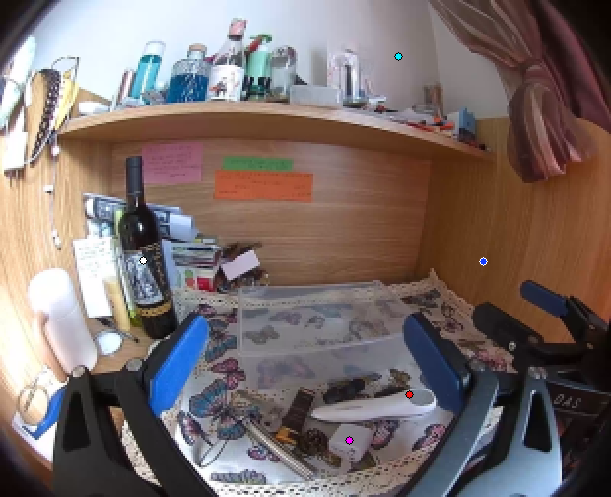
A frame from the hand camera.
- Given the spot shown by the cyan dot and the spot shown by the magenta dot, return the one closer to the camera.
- The spot shown by the magenta dot.
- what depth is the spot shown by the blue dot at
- 14.7 in.
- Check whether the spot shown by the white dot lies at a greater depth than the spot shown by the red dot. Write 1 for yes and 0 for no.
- 1
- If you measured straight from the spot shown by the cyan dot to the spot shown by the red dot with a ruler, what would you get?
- 28.7 in.
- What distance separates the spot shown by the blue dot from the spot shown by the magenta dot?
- 16.2 in.
